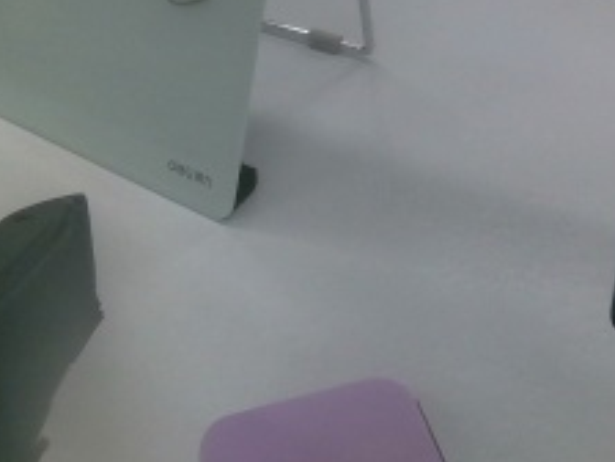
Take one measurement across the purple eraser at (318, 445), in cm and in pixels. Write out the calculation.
Real size ≈ 5.2 cm
Opposite edges: (201, 445), (435, 445)
Size in the image = 435 − 201 = 234 px
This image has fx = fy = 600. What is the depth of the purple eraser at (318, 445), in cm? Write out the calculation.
Depth = focal length × real size / size in the image = 600 × 5.2 / 234 = 13.3 cm
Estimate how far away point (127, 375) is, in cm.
17.4
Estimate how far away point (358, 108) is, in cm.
28.4
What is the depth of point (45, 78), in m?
0.26
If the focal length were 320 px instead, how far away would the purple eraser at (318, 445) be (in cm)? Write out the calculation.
Depth = focal length × real size / size in the image = 320 × 5.2 / 234 = 7.1 cm
